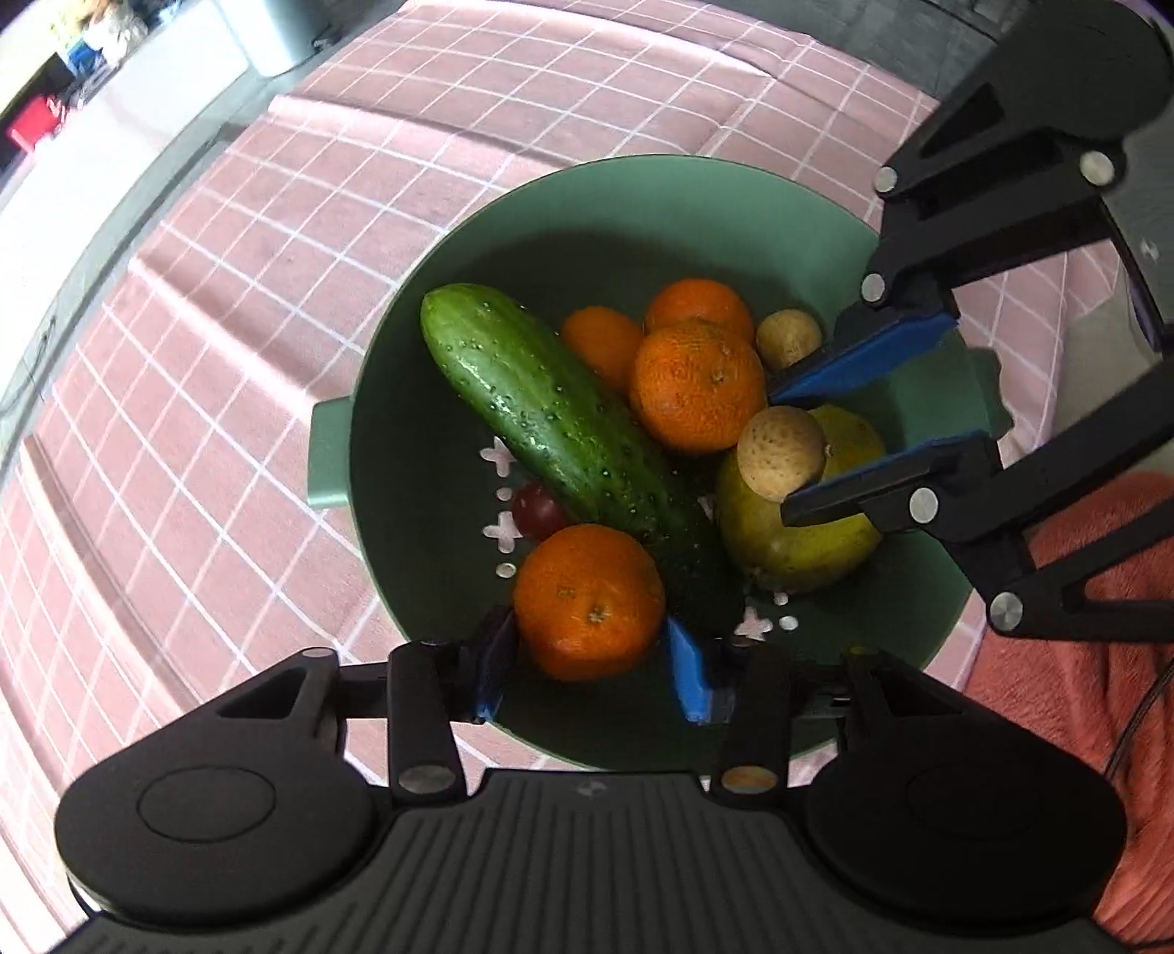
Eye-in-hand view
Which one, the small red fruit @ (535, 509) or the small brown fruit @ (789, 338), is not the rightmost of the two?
the small red fruit
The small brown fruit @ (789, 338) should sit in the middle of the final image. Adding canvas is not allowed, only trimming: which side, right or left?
left
